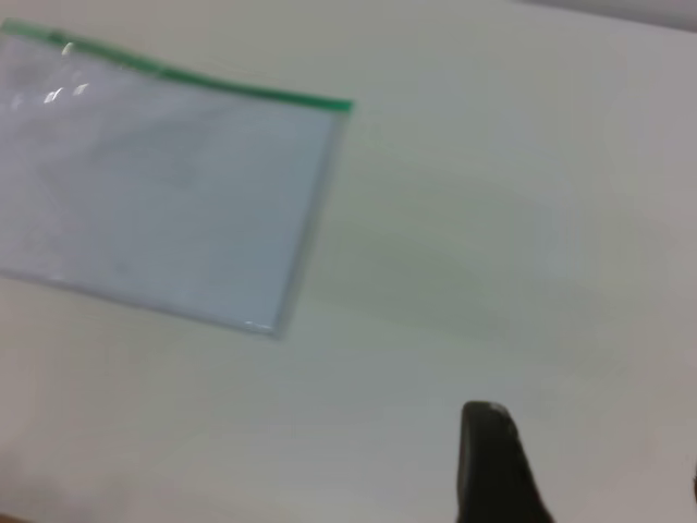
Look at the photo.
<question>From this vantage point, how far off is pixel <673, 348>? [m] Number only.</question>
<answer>0.504</answer>
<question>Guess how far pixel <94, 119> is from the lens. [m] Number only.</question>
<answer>0.600</answer>
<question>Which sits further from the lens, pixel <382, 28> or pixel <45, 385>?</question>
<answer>pixel <382, 28></answer>
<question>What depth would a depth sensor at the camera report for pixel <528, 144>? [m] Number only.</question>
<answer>0.592</answer>
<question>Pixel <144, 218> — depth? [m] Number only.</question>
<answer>0.553</answer>
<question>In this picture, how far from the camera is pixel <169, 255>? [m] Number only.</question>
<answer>0.537</answer>
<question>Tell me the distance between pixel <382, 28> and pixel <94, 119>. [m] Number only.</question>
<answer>0.287</answer>
